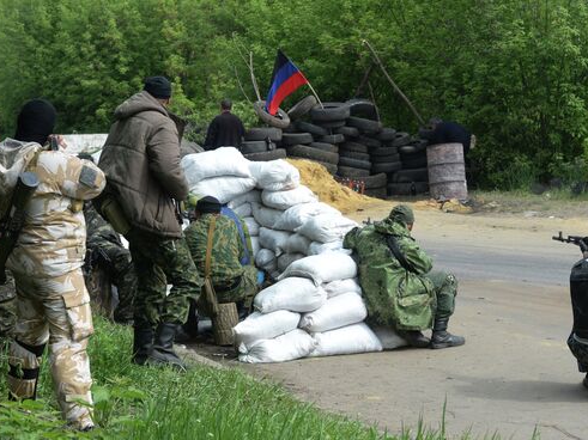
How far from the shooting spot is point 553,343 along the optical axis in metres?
9.57

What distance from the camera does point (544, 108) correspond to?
22250 mm

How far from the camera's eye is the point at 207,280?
947cm

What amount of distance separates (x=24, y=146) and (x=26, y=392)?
1169 millimetres

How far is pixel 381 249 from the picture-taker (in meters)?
9.57

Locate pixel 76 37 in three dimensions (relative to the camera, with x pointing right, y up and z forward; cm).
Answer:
(-683, 573, 3627)

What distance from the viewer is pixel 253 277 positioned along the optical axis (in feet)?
32.9

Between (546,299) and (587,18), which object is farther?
(587,18)

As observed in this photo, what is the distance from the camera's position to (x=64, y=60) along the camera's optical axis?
3631cm

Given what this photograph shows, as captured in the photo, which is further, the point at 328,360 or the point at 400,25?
the point at 400,25

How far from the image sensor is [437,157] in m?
21.3

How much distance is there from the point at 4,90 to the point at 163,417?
116 feet

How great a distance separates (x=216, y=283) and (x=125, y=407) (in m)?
3.99

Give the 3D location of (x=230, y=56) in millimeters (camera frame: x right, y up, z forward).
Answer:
(-1561, 4022, 28381)

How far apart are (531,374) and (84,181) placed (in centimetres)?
437

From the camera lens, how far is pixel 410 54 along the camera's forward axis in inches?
984

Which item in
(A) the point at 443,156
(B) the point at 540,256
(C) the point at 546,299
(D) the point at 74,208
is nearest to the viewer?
(D) the point at 74,208

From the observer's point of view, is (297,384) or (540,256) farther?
(540,256)

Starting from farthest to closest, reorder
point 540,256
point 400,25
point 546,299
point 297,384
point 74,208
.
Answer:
point 400,25 > point 540,256 > point 546,299 > point 297,384 > point 74,208

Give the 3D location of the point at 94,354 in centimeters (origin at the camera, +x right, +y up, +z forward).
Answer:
(-122, -82, 705)

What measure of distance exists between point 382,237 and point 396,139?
13217 millimetres

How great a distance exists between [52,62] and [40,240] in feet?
107

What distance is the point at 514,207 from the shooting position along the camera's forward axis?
64.1 feet
